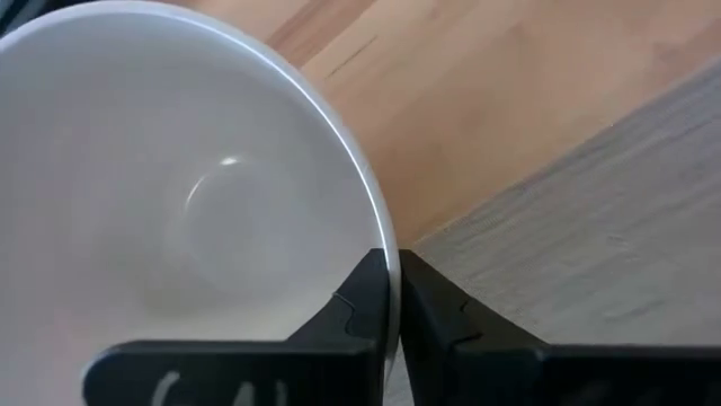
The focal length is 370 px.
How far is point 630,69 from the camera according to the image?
15.3 cm

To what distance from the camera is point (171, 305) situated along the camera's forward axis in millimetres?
151

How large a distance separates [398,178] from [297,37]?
0.087 meters

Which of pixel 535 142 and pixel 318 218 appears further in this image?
pixel 535 142

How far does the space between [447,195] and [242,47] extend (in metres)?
0.112

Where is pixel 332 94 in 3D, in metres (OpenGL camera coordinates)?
(-0.015, 0.056, -0.183)

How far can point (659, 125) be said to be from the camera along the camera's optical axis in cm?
15.3

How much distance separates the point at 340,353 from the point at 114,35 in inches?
4.76

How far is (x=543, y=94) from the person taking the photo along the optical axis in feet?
0.530

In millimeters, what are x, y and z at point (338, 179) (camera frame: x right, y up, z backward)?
(-8, 9, -126)

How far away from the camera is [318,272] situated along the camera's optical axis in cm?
14.1

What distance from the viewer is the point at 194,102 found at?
0.128m

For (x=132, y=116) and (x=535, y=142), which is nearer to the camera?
(x=132, y=116)

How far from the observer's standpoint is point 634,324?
16.4cm

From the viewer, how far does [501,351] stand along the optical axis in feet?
0.141

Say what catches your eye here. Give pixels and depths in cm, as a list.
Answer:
- white bowl [169, 193]: 14.8 cm

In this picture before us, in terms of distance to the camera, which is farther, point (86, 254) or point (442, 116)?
point (442, 116)

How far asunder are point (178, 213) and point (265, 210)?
38 millimetres
